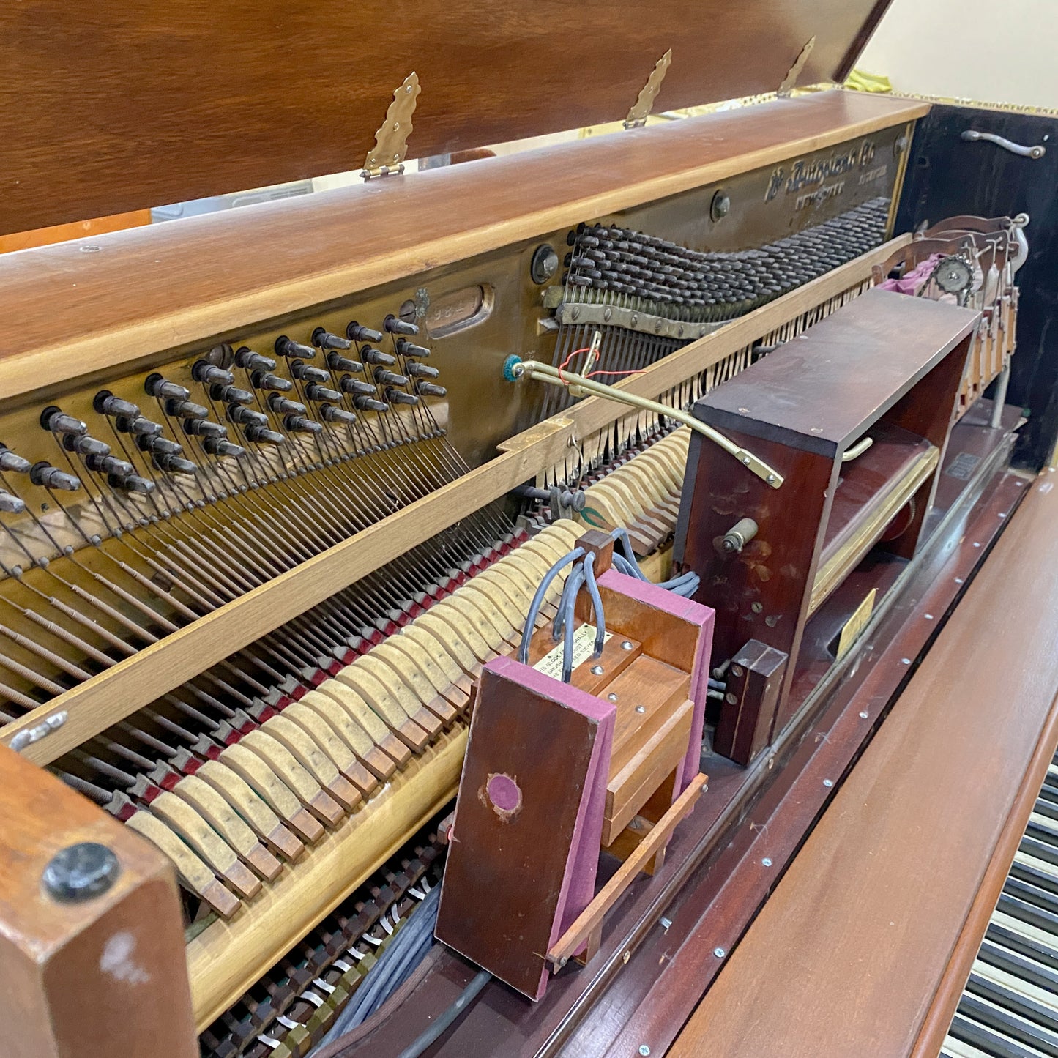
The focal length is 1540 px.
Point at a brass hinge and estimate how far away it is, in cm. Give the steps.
Location: (394, 132)
Edges: (377, 176), (416, 73)
Apparent size = √((416 − 377)² + (176 − 73)²) = 110 px
Real size ≈ 8.0 cm
Depth = focal length × real size / apparent size = 1540 × 8.0 / 110 = 112.0 cm
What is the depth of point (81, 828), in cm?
55.2
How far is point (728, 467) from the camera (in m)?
1.063
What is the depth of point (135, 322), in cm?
82.8
